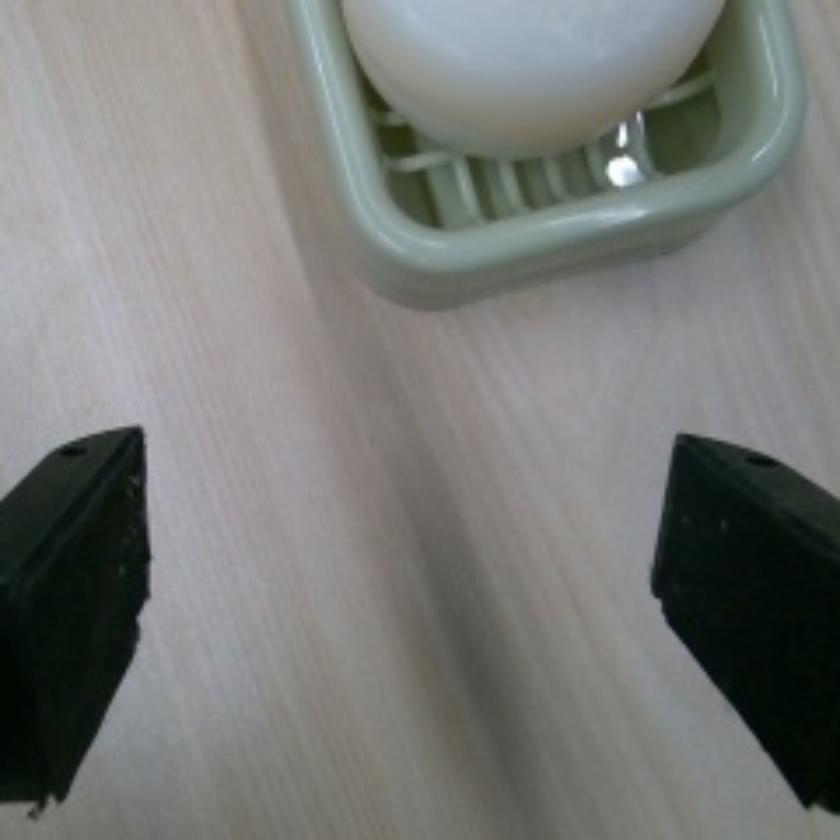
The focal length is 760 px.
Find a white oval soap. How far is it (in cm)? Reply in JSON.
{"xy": [512, 75], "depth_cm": 11.9}
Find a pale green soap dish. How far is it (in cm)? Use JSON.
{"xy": [582, 218], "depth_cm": 13.5}
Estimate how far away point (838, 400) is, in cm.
16.4
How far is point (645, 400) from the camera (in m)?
0.17
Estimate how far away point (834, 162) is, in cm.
16.4
